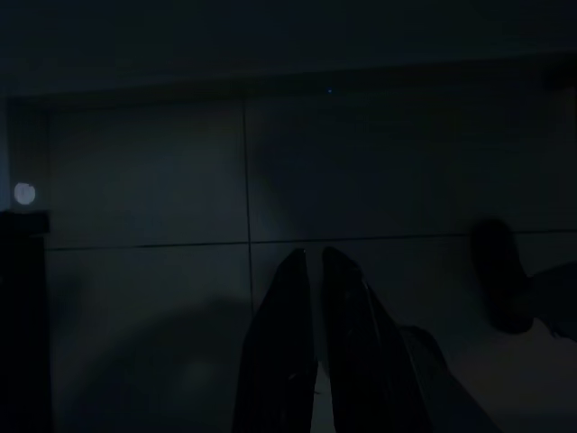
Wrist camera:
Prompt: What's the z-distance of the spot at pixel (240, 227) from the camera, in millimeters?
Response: 666 millimeters

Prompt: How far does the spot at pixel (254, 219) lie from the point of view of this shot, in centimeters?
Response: 66.4 centimeters

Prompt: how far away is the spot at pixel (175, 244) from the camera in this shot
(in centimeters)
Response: 68.1 centimeters

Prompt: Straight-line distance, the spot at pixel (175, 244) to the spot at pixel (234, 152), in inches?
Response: 8.2 inches

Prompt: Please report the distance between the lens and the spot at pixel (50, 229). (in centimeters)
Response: 70.4 centimeters

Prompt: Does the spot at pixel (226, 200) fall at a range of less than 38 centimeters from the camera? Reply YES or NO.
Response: NO

